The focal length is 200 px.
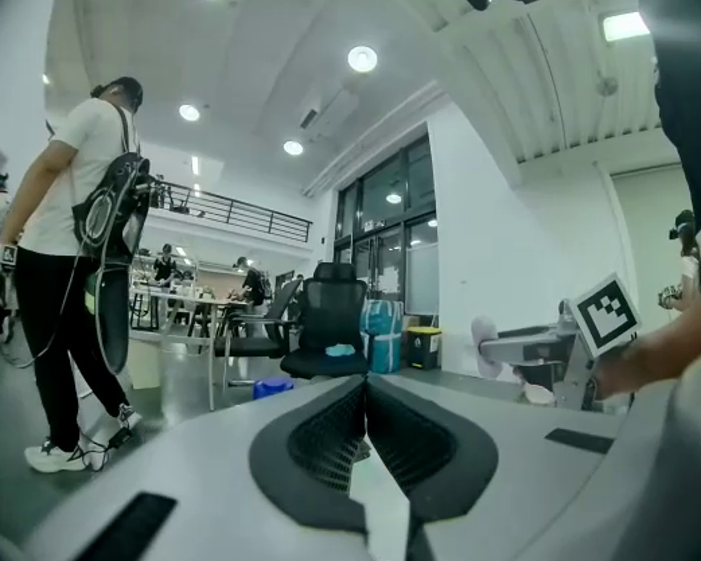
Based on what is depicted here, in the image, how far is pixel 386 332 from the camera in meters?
2.32

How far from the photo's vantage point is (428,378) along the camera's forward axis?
2.05 metres

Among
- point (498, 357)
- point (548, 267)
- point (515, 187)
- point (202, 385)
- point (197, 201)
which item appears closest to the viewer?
point (498, 357)

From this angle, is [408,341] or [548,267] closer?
[548,267]

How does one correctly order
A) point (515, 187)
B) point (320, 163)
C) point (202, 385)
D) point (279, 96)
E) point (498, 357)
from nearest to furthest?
point (498, 357)
point (202, 385)
point (515, 187)
point (279, 96)
point (320, 163)

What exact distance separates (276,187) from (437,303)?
17.448 feet

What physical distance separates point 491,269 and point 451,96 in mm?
1900

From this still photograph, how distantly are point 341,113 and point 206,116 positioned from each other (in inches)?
130.62

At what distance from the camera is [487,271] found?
218.6 centimetres

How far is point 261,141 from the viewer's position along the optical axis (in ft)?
15.86

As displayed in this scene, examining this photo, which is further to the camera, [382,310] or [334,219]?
[334,219]

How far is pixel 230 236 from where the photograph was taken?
453.5cm

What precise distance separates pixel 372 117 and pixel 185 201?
4.86m

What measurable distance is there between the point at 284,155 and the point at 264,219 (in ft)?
6.44

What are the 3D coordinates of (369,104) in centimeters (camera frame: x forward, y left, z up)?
(349.8, -35.8, 374.8)

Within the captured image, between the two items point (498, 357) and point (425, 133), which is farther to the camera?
point (425, 133)

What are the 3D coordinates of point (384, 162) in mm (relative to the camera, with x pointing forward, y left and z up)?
(4392, -779, 2827)

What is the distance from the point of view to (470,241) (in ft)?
7.85

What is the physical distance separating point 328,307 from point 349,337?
0.27 metres

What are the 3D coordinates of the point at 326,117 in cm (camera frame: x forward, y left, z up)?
(373.7, 56.6, 355.7)

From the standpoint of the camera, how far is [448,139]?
2.71m

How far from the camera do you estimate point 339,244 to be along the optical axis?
5.28 meters

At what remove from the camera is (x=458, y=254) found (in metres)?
2.52
